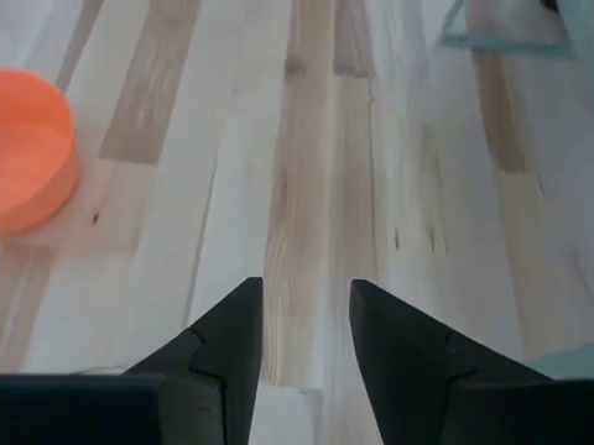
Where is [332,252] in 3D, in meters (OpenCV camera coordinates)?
(0.024, 0.021, 0.284)

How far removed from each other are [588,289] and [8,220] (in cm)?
39.2

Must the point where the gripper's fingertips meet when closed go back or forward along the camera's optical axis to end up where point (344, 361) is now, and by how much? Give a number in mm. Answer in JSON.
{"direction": "forward", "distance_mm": 143}

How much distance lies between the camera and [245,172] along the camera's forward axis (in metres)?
0.30

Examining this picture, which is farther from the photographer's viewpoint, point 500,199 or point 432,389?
point 500,199

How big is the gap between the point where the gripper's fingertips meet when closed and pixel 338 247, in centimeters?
17.9

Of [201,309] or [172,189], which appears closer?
[201,309]

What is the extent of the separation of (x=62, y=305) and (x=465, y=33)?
16.84 inches

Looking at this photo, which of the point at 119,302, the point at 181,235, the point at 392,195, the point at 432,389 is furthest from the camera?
the point at 392,195

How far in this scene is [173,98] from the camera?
1.075 ft

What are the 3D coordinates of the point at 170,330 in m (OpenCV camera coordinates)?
(-0.080, 0.068, 0.246)

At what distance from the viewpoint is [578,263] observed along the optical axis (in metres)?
0.30

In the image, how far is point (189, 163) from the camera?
30.2 cm

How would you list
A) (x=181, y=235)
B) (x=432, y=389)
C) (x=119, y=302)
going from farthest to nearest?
(x=181, y=235), (x=119, y=302), (x=432, y=389)

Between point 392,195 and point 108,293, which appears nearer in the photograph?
point 108,293

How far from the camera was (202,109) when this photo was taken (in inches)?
12.84

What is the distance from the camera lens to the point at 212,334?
71 mm

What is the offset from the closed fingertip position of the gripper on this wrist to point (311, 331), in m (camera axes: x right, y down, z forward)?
(0.006, 0.051, 0.148)

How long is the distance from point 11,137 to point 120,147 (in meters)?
0.08

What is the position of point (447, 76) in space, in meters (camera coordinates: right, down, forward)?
(0.137, -0.134, 0.377)

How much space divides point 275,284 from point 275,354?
4.5cm

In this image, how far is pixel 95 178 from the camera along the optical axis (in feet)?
0.94

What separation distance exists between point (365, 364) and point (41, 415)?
7.2 cm

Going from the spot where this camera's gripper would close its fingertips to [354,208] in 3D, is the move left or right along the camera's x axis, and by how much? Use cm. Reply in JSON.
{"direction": "right", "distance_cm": 3.9}

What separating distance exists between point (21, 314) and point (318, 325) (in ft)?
0.62

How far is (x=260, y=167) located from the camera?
1.011 ft

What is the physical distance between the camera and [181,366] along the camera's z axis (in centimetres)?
5.9
